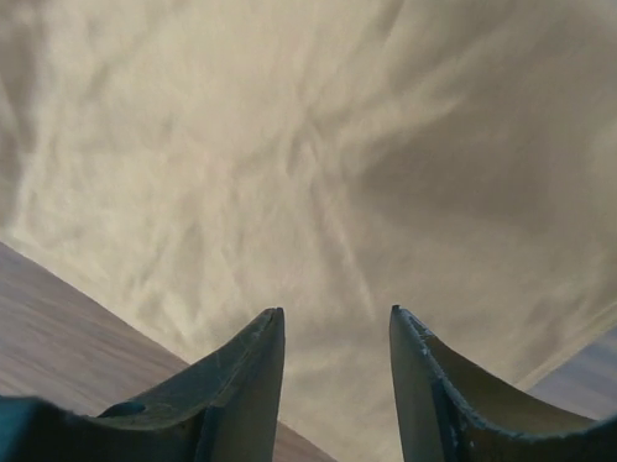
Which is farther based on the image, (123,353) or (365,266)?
(123,353)

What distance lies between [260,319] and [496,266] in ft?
0.35

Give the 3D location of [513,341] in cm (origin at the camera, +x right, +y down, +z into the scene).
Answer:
(9.0, 4.8, 20.4)

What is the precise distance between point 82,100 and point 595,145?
0.693ft

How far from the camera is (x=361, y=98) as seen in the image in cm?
18.3

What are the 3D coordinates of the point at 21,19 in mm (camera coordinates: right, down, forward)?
(-121, -90, 218)

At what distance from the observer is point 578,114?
0.16 m

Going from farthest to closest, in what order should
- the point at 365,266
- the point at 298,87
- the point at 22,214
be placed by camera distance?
1. the point at 22,214
2. the point at 365,266
3. the point at 298,87

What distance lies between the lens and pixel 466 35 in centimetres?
16.3

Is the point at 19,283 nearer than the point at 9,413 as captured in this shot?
No

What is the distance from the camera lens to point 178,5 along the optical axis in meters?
0.19

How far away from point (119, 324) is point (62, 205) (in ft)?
0.24

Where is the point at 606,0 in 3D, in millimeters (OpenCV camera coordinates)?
(91, -70, 145)

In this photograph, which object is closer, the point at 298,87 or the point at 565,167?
the point at 565,167

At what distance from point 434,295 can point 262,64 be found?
0.12 meters

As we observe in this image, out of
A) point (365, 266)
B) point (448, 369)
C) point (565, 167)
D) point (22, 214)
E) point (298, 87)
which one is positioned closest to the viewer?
point (448, 369)

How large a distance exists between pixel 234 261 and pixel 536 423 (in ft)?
0.68

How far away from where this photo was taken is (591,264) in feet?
0.59

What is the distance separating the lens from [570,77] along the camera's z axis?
0.16 meters

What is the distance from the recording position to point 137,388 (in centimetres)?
30.5

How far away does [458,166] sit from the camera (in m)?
0.18

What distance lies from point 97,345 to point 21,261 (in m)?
0.06

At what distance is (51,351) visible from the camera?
12.50 inches
